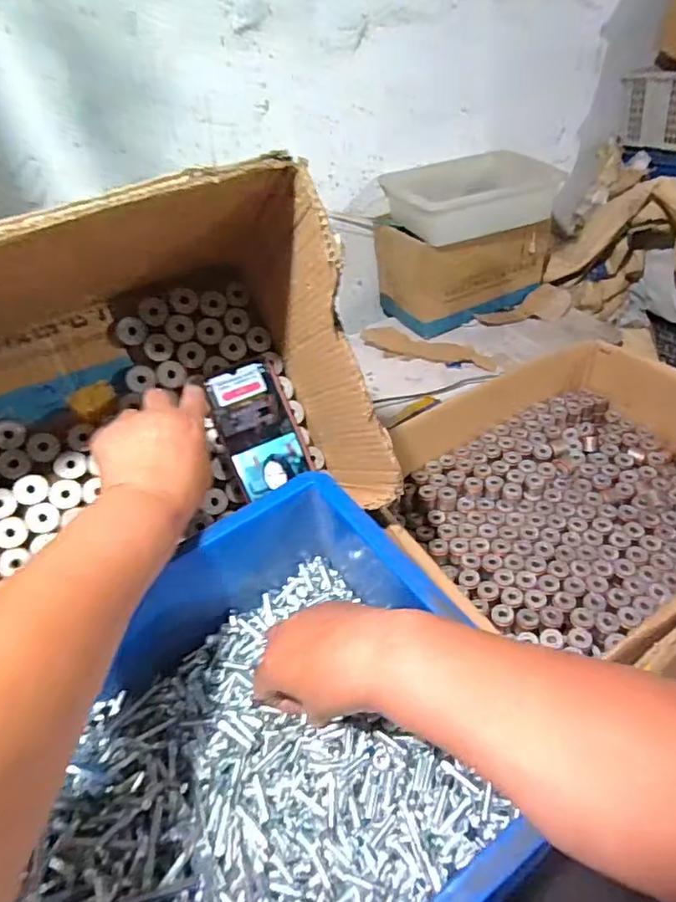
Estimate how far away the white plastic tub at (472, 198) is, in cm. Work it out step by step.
Opposite edges: (389, 213), (566, 175)
Physical size ≈ 39.6 cm
Apparent size = sqrt((566 - 389)^2 + (213 - 175)^2) = 181 px
Focal length ≈ 560 px
Depth = focal length * physical size / apparent size = 560 * 39.6 / 181 = 122.5 cm
